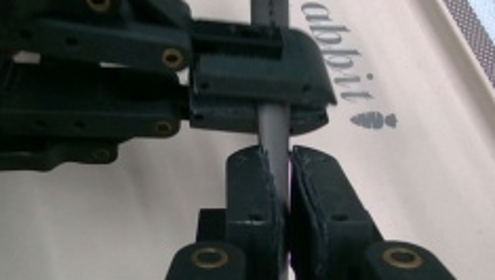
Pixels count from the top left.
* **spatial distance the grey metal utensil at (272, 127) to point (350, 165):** 9 cm
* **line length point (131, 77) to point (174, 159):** 7 cm
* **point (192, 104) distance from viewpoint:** 13 cm
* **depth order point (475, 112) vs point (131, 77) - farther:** point (475, 112)
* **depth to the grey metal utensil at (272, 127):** 12 cm
